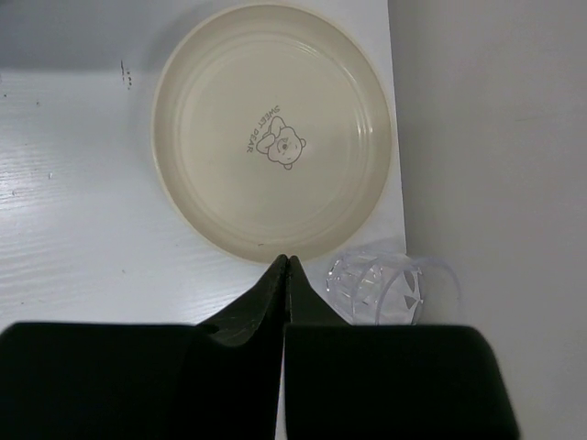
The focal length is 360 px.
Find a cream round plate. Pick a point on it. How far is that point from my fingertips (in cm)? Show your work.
Where the fingertips would meet: at (287, 263), depth ≈ 14.9 cm
Cream round plate: at (273, 128), depth ≈ 29.2 cm
Ahead = object depth - fingertip depth = 29.2 - 14.9 = 14.3 cm
Right of the fingertips ≈ -1.7 cm
Down from the fingertips ≈ -9.1 cm
Total distance = √(ahead² + right² + down²) = √(14.3² + (-1.7)² + (-9.1)²) = 17.0 cm
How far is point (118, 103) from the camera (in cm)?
24.5
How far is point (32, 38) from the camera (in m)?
0.22
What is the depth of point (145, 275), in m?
0.26
